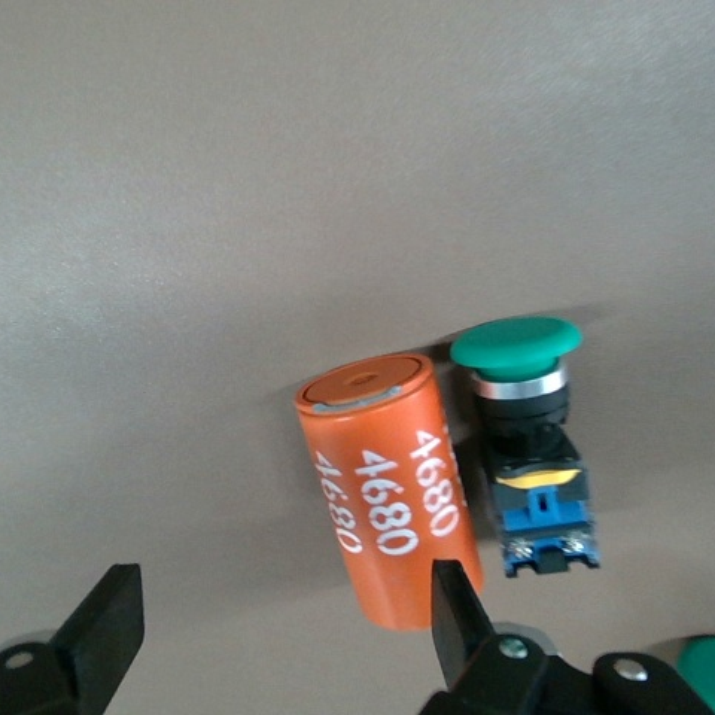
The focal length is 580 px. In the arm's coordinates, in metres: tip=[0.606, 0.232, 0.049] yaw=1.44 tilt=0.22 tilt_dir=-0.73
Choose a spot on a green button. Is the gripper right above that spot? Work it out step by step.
Green button: pixel (514, 349)
Going straight down, the gripper lands at: (316, 489)
Offset right in the picture ≈ 0.065 m
Offset up in the picture ≈ 0.061 m
Picture right, in the arm's axes = (cos(yaw), sin(yaw)) = (cos(1.44), sin(1.44)) = (0.130, 0.991)
Picture up, in the arm's axes = (-sin(yaw), cos(yaw)) = (-0.991, 0.130)
Move = offset right × picture right + offset up × picture up = 0.065 × (0.130, 0.991) + 0.061 × (-0.991, 0.130) = (-0.052, 0.072) m
New position = tip + move = (0.606, 0.232) + (-0.052, 0.072) = (0.554, 0.304) m
Length of the move = √((-0.052)² + 0.072²) = 0.089 m
Lined up (within 0.02 m)? 0.089 ≥ 0.02, so no
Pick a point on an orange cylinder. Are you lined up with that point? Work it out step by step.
Orange cylinder: pixel (371, 413)
Going straight down, the gripper lands at: (316, 489)
Offset right in the picture ≈ 0.023 m
Offset up in the picture ≈ 0.045 m
Picture right, in the arm's axes = (cos(yaw), sin(yaw)) = (cos(1.44), sin(1.44)) = (0.130, 0.991)
Picture up, in the arm's axes = (-sin(yaw), cos(yaw)) = (-0.991, 0.130)
Move = offset right × picture right + offset up × picture up = 0.023 × (0.130, 0.991) + 0.045 × (-0.991, 0.130) = (-0.042, 0.029) m
New position = tip + move = (0.606, 0.232) + (-0.042, 0.029) = (0.564, 0.261) m
Length of the move = √((-0.042)² + 0.029²) = 0.051 m
Lined up (within 0.02 m)? 0.051 ≥ 0.02, so no
